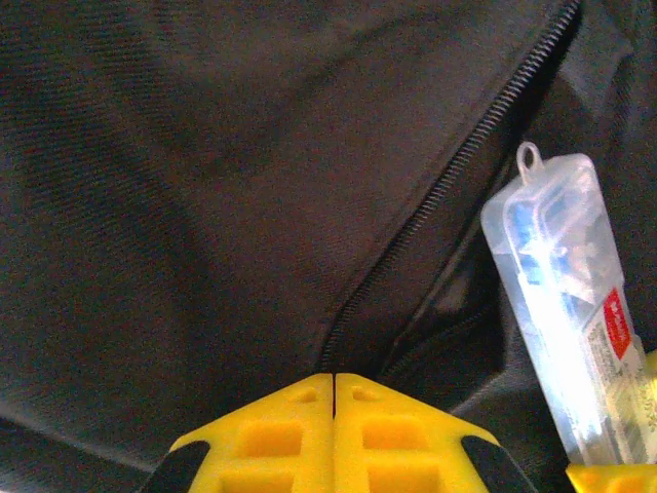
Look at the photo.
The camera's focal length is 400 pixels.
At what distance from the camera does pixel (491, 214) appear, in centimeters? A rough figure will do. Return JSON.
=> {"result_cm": 12}
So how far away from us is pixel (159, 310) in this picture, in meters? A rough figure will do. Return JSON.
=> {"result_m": 0.10}
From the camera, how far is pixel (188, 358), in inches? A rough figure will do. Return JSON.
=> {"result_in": 4}
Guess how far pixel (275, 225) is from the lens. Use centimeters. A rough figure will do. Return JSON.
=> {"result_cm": 11}
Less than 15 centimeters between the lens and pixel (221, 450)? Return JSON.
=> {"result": true}
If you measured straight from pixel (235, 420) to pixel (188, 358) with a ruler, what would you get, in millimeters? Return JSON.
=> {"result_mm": 40}
